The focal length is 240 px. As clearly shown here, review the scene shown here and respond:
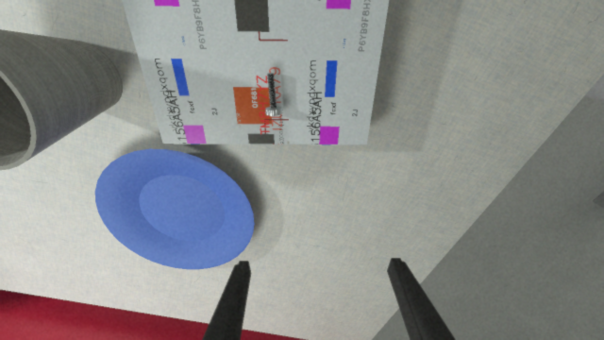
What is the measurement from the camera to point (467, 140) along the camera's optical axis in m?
0.278

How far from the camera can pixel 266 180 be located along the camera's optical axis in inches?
11.88

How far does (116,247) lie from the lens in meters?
0.355

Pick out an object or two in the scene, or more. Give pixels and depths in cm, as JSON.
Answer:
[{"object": "bolt", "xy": [272, 97], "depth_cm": 20.9}, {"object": "cup", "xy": [49, 92], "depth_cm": 16.1}, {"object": "book", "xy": [235, 57], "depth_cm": 20.2}, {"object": "plate", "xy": [174, 209], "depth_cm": 31.6}]

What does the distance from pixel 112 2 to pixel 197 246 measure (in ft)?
0.948

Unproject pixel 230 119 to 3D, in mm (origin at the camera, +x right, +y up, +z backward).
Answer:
(-67, 47, -228)

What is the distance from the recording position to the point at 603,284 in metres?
1.474

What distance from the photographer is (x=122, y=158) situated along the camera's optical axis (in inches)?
10.34

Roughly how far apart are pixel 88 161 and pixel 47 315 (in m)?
0.355

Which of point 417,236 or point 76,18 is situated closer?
point 76,18

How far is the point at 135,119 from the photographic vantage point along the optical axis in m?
0.262

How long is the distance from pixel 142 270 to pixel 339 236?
312 mm

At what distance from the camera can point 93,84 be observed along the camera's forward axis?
20.3cm

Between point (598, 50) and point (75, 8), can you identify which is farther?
point (598, 50)

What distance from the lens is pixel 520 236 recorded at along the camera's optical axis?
127.0cm

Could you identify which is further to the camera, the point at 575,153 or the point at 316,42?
the point at 575,153

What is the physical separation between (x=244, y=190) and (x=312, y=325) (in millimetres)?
322

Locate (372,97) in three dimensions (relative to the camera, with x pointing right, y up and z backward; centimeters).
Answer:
(6.4, 6.5, -21.9)
